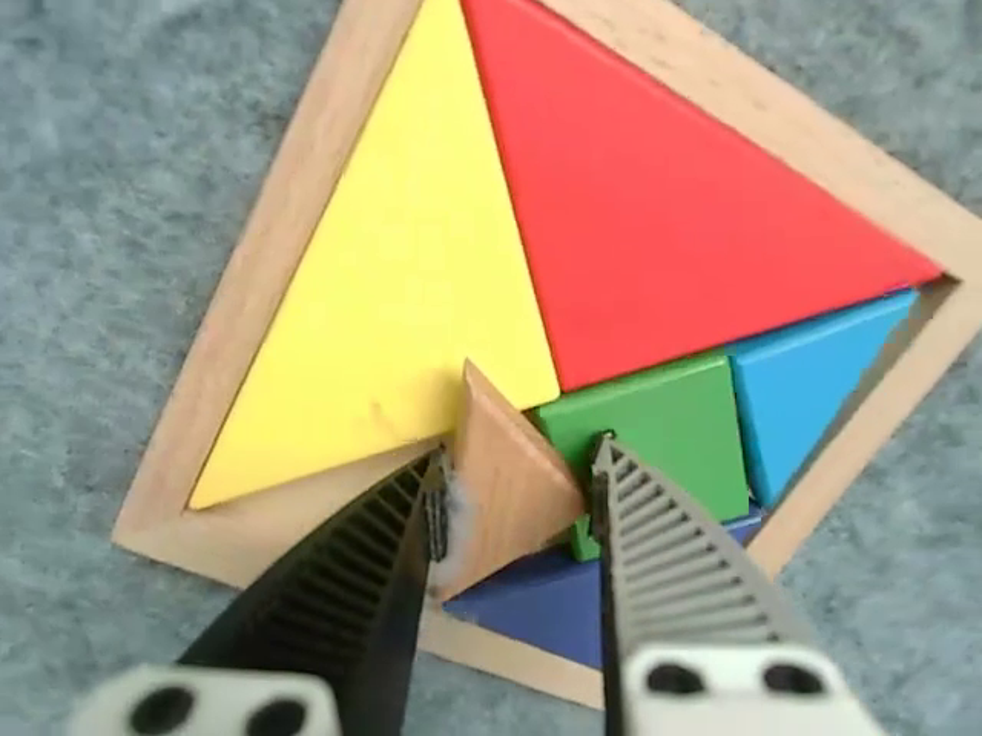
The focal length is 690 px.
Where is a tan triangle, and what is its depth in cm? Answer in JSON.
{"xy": [499, 451], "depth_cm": 11.5}
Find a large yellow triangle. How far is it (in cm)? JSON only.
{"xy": [407, 307], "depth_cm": 11.2}
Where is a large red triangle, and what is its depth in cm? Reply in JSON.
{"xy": [675, 215], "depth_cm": 11.0}
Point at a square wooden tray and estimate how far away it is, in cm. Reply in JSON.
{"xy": [278, 247], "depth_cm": 10.7}
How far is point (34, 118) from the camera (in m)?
0.11
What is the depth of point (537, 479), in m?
0.12
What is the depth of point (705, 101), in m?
0.11
